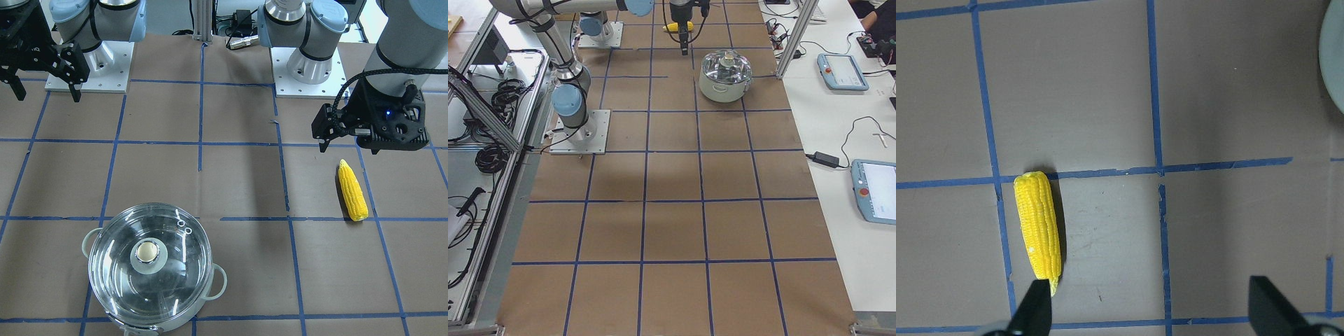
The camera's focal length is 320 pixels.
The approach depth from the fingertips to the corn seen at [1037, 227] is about 28 cm.
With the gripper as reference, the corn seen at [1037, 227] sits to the left.
